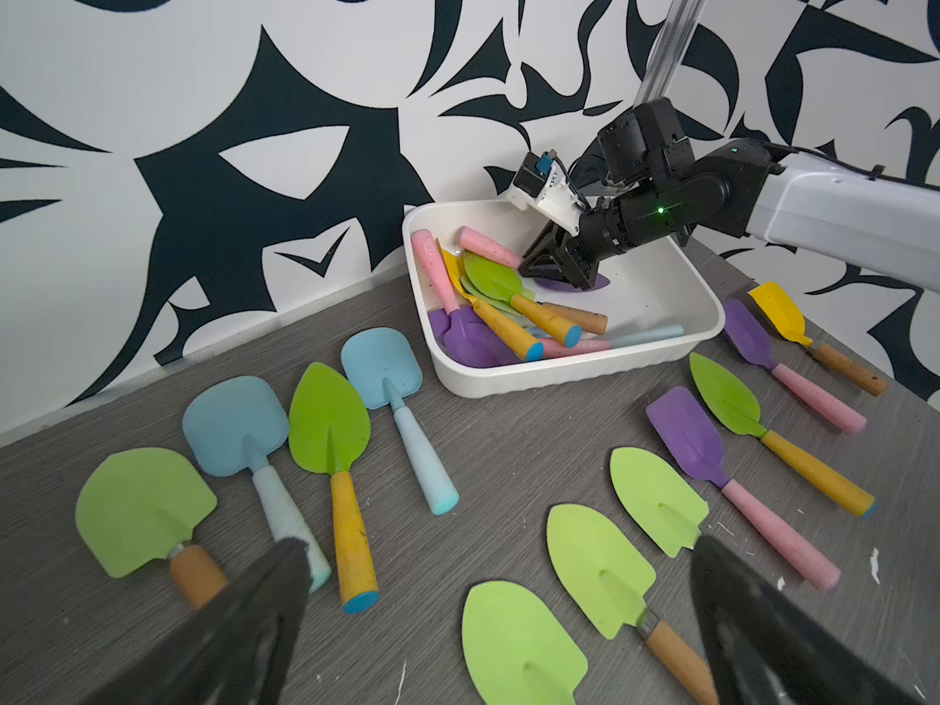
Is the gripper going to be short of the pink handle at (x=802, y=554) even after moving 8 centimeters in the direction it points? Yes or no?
Yes.

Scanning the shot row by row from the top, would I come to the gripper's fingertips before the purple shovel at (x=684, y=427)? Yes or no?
No.

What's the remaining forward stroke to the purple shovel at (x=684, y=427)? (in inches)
10.9 inches forward.

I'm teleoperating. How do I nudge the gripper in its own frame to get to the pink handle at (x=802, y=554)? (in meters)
Using the gripper's own axes, the move from the fingertips to the pink handle at (x=802, y=554) is 0.277 meters right, 0.229 meters down and 0.168 meters forward.

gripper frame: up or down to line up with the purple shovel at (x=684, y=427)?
In the gripper's frame, the vertical direction toward the purple shovel at (x=684, y=427) is down.

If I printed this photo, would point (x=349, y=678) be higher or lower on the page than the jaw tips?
In the photo, point (x=349, y=678) appears lower than the jaw tips.

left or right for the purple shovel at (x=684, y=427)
Easy: right.

